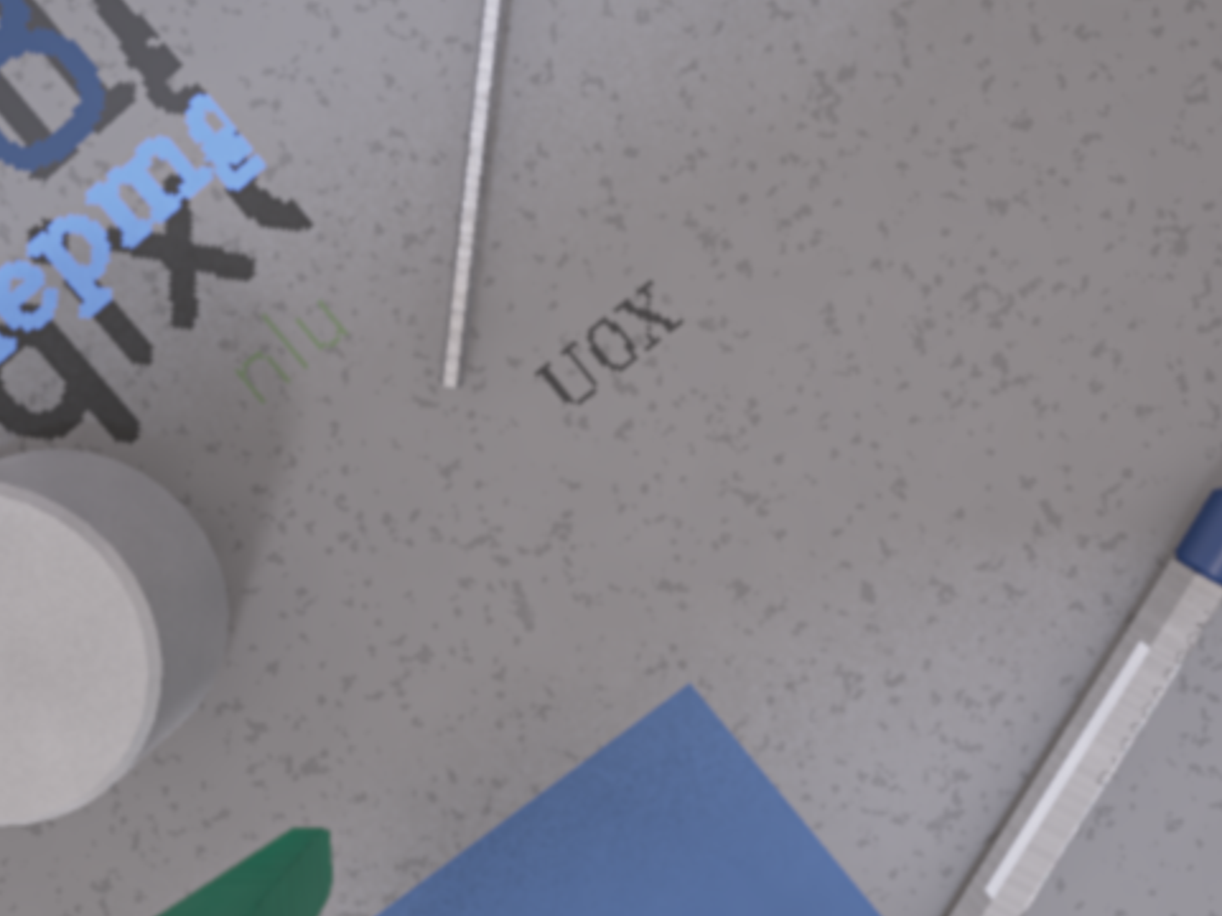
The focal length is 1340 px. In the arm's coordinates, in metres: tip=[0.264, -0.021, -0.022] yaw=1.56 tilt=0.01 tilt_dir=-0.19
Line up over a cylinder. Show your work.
Cylinder: pixel (16, 634)
Going straight down, the gripper lands at: (789, 640)
Gap right in the picture ≈ -0.103 m
Gap up in the picture ≈ 0.010 m
Picture right, in the arm's axes = (cos(yaw), sin(yaw)) = (cos(1.56), sin(1.56)) = (0.011, 1.000)
Picture up, in the arm's axes = (-sin(yaw), cos(yaw)) = (-1.000, 0.011)
Move = gap right * picture right + gap up * picture up = -0.103 * (0.011, 1.000) + 0.010 * (-1.000, 0.011) = (-0.011, -0.103) m
Goal = tip + move = (0.264, -0.021) + (-0.011, -0.103) = (0.253, -0.124) m
Distance to move = sqrt((-0.011)^2 + (-0.103)^2) = 0.104 m
Lined up before moving (within 0.02 m)? 0.104 >= 0.02, so no
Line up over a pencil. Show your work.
Pencil: pixel (1055, 807)
Going straight down, the gripper lands at: (789, 640)
Gap right in the picture ≈ 0.038 m
Gap up in the picture ≈ -0.023 m
Picture right, in the arm's axes = (cos(yaw), sin(yaw)) = (cos(1.56), sin(1.56)) = (0.011, 1.000)
Picture up, in the arm's axes = (-sin(yaw), cos(yaw)) = (-1.000, 0.011)
Move = gap right * picture right + gap up * picture up = 0.038 * (0.011, 1.000) + (-0.023) * (-1.000, 0.011) = (0.023, 0.038) m
Goal = tip + move = (0.264, -0.021) + (0.023, 0.038) = (0.287, 0.017) m
Distance to move = sqrt(0.023^2 + 0.038^2) = 0.044 m
Lined up before moving (within 0.02 m)? 0.044 >= 0.02, so no
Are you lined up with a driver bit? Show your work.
Driver bit: pixel (477, 159)
Going straight down, the gripper lands at: (789, 640)
Gap right in the picture ≈ -0.043 m
Gap up in the picture ≈ 0.072 m
Picture right, in the arm's axes = (cos(yaw), sin(yaw)) = (cos(1.56), sin(1.56)) = (0.011, 1.000)
Picture up, in the arm's axes = (-sin(yaw), cos(yaw)) = (-1.000, 0.011)
Move = gap right * picture right + gap up * picture up = -0.043 * (0.011, 1.000) + 0.072 * (-1.000, 0.011) = (-0.072, -0.042) m
Goal = tip + move = (0.264, -0.021) + (-0.072, -0.042) = (0.192, -0.063) m
Distance to move = sqrt((-0.072)^2 + (-0.042)^2) = 0.083 m
Lined up (within 0.02 m)? 0.083 >= 0.02, so no
